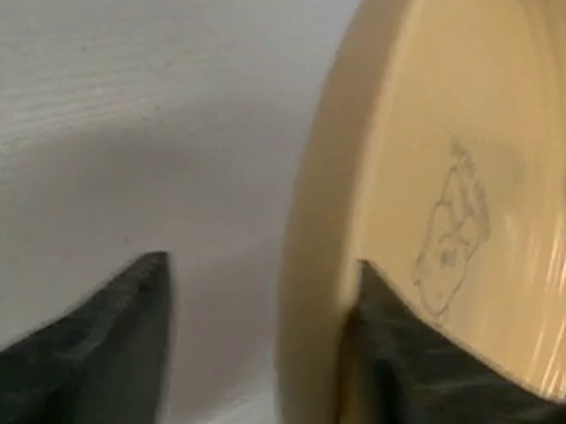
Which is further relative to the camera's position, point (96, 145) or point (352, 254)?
point (96, 145)

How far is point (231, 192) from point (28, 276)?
0.10m

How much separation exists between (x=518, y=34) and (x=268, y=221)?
155mm

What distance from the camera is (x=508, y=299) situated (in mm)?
250

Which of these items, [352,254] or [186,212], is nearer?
[352,254]

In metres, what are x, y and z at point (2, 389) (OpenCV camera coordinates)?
(-0.030, 0.019, 0.083)

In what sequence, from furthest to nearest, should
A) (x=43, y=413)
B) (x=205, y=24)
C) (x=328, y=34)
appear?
(x=328, y=34), (x=205, y=24), (x=43, y=413)

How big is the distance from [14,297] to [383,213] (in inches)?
6.48

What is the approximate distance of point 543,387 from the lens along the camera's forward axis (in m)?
0.26

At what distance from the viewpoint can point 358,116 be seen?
0.427 ft

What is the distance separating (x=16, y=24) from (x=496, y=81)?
18.4cm

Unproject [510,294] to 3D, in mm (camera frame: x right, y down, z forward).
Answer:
(74, 27, 250)

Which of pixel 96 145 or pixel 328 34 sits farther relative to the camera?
pixel 328 34

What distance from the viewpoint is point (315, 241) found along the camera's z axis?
131 mm

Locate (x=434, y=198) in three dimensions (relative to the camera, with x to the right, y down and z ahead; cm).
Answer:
(4.1, -0.4, 20.6)

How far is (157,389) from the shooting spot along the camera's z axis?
5.53 inches

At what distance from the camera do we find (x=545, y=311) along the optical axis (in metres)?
0.26

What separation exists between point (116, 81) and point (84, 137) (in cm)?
2.8

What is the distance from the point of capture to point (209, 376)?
328mm

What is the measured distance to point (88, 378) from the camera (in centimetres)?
9.2

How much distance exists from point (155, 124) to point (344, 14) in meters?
0.12

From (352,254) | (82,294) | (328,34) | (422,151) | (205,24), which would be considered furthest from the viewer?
(328,34)

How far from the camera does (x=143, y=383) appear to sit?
0.415 ft
